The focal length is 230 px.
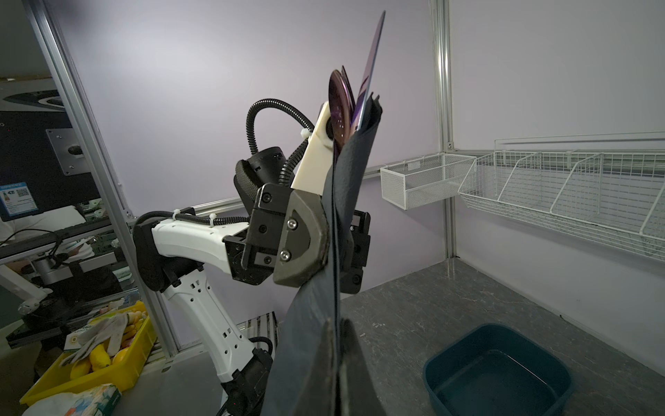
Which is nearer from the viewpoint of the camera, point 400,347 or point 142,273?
point 142,273

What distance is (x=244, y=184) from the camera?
0.258 meters

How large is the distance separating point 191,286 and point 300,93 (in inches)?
21.43

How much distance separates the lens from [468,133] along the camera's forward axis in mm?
788

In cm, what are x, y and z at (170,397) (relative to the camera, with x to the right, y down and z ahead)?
(-40.3, 45.0, 56.7)

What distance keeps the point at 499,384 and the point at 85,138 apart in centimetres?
104.7

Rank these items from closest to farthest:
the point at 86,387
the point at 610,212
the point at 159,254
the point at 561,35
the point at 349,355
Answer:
the point at 349,355, the point at 159,254, the point at 610,212, the point at 561,35, the point at 86,387

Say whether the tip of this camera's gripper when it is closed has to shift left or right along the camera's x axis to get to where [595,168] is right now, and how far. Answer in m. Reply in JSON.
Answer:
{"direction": "right", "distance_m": 0.545}

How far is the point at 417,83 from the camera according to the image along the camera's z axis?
0.805 metres

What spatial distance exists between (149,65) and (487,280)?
44.58 inches

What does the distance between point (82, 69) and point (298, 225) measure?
0.745m

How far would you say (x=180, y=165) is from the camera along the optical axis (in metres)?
0.638

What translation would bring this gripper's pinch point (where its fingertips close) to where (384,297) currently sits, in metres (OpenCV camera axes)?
(0.163, 0.253, 0.685)

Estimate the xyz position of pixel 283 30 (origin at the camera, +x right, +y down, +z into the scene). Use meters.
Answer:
(-0.147, -0.446, 0.653)

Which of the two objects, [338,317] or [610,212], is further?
[610,212]

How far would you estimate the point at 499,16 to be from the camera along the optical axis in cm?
62.8

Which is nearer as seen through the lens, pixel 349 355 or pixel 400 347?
pixel 349 355

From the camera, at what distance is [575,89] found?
0.506 meters

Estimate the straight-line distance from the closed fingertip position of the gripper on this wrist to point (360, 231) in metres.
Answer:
0.118

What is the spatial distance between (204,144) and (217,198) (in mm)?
145

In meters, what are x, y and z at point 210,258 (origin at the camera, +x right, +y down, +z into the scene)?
(-0.182, 0.078, 0.335)

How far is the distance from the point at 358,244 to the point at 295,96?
606 millimetres

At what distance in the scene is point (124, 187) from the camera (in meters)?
0.610

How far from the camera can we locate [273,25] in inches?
25.33

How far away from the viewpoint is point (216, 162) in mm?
664

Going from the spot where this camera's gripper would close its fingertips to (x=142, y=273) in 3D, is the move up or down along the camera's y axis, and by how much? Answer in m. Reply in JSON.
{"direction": "down", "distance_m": 0.065}

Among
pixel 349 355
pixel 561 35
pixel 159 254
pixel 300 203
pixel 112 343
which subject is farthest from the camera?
pixel 112 343
